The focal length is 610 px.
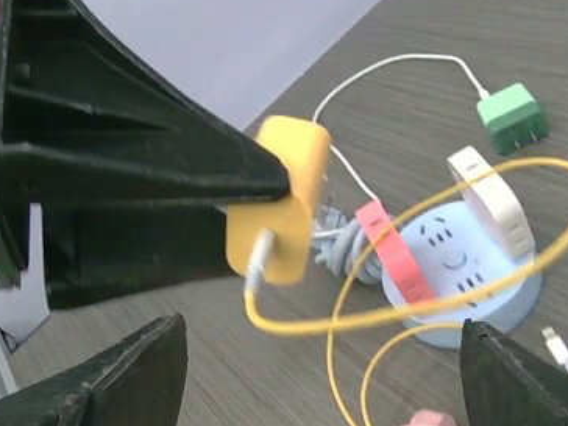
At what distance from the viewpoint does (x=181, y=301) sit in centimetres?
54.8

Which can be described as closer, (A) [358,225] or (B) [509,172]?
(A) [358,225]

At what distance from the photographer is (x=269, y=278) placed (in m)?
0.21

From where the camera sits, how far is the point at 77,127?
180 millimetres

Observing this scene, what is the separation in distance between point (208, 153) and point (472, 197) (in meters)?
0.22

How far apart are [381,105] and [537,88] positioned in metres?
0.15

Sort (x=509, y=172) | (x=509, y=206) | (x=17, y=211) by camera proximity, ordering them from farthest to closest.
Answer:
(x=509, y=172)
(x=509, y=206)
(x=17, y=211)

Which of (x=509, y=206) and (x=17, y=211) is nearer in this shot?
(x=17, y=211)

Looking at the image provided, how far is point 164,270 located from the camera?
21.6cm

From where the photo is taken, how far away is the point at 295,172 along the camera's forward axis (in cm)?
19.6

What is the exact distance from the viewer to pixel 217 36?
0.72 m

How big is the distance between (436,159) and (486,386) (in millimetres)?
399

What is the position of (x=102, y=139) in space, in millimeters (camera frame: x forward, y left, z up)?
(182, 52, 21)

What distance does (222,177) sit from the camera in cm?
18.2

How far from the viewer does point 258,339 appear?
0.47 m

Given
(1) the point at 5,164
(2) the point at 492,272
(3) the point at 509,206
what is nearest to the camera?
(1) the point at 5,164

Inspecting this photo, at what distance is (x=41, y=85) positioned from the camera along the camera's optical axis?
0.19 metres

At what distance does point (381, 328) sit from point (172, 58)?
424 mm

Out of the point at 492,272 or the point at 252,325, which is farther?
the point at 252,325

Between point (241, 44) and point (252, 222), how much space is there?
57.5cm

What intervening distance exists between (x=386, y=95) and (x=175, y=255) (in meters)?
0.42

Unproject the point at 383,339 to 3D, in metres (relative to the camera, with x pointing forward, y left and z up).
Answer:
(0.407, -0.067, -0.086)

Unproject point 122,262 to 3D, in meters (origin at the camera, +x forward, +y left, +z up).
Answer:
(0.216, 0.056, -0.018)
